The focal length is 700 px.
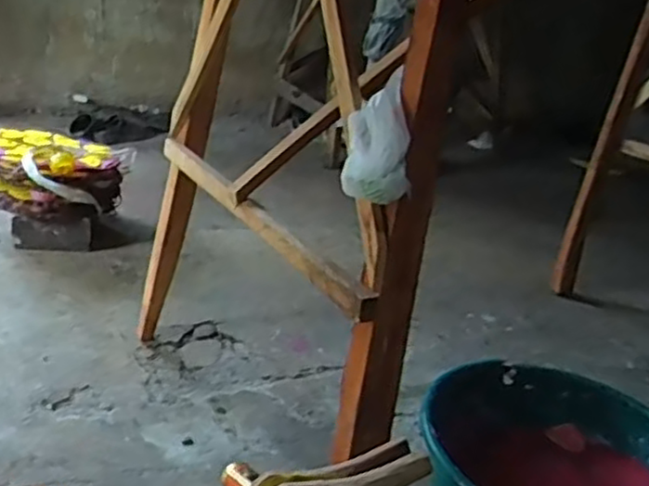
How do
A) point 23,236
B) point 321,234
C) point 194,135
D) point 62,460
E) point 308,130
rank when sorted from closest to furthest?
point 308,130 → point 62,460 → point 194,135 → point 23,236 → point 321,234

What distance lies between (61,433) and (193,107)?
0.62m

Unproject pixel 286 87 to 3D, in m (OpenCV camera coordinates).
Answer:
(-0.161, -0.642, 2.897)

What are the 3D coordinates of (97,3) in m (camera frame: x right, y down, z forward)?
(-0.888, -0.937, 2.653)

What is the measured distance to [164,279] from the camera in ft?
4.64

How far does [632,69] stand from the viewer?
1646 millimetres

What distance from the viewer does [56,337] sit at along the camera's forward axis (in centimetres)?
142.2

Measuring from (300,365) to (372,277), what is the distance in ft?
2.40

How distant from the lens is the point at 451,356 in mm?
1622

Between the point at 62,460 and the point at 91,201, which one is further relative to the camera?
the point at 91,201

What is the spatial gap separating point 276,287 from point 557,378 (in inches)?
32.82

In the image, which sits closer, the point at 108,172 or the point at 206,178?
the point at 206,178

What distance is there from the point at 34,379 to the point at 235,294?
709 mm

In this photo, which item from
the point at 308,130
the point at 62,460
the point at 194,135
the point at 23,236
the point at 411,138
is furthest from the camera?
the point at 23,236

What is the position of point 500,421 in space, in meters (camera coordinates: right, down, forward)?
(0.317, 0.326, 1.327)

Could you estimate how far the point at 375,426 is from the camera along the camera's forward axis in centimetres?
88.9

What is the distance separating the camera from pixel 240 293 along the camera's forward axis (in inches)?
75.71

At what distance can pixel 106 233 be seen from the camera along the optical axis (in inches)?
74.74

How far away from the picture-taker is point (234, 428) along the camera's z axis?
1.29m

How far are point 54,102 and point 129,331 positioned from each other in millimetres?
1587

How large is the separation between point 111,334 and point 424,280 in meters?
0.89

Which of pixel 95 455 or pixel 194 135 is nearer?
pixel 95 455

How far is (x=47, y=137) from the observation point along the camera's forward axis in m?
1.88
